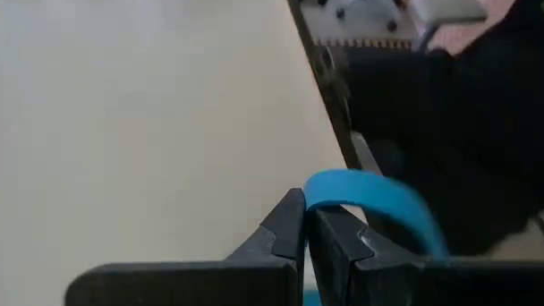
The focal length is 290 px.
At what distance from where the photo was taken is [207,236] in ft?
0.984

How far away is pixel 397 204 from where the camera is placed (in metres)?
0.093

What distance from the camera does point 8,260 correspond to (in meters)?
0.252

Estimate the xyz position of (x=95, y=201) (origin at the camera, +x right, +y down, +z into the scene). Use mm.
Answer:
(-175, 49, 289)

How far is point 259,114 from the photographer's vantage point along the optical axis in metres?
0.385

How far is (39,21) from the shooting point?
1.209 ft

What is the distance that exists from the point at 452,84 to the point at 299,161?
447mm

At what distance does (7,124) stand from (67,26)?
0.153m

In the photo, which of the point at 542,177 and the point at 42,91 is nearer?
the point at 42,91

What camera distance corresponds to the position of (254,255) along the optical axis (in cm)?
6.0

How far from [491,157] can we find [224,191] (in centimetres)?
54.3

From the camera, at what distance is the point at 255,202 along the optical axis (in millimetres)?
329

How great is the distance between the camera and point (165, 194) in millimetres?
309

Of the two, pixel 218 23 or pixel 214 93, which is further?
pixel 218 23

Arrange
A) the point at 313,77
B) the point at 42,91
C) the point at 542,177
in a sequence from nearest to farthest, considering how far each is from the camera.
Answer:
1. the point at 42,91
2. the point at 313,77
3. the point at 542,177

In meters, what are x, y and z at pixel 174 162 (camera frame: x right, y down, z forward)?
(-0.110, 0.011, 0.327)

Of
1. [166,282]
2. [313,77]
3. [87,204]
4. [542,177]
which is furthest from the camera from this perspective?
[542,177]

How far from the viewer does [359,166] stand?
0.385m

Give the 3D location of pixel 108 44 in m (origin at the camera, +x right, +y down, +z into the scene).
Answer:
(-0.212, -0.141, 0.378)

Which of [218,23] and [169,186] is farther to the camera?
[218,23]

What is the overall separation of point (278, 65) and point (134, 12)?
218mm

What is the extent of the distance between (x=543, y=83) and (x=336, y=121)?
1.277ft

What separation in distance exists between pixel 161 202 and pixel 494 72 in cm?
62.6
